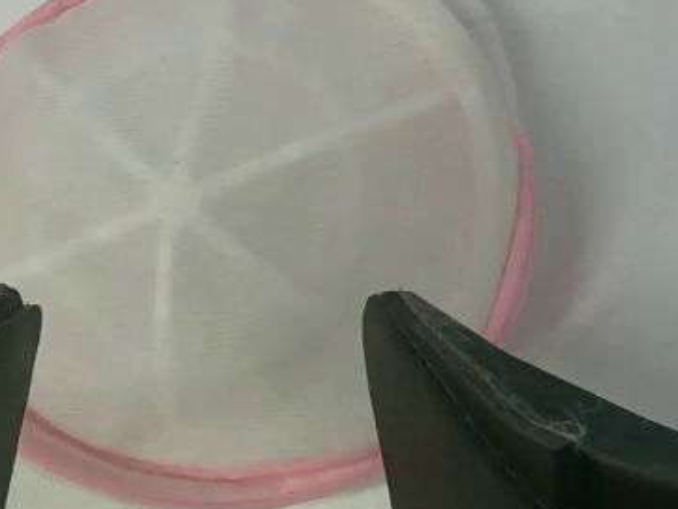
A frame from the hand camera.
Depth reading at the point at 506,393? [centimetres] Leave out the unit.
9.7
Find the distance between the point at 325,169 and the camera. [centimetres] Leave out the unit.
24.4
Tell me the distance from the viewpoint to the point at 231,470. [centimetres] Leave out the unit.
23.0
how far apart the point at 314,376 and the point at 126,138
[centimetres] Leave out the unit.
10.3
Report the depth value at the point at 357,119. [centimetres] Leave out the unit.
24.3
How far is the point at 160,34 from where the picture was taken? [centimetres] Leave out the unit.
26.8
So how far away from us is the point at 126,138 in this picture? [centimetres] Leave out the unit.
26.7
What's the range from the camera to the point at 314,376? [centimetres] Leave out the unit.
23.3
